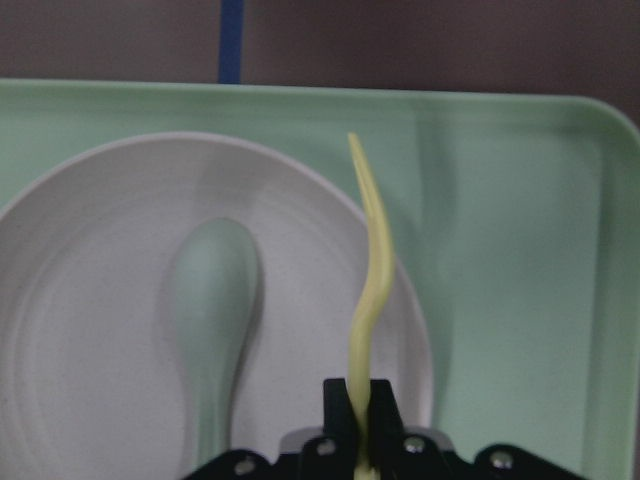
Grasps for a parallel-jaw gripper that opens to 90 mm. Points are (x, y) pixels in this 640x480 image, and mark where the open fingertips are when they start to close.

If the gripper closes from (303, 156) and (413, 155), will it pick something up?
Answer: No

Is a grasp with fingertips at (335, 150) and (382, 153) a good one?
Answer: Yes

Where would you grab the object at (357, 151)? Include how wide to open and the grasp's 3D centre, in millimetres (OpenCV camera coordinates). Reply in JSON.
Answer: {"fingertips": [[357, 119], [358, 206]], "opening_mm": 37, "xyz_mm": [16, -34, 199]}

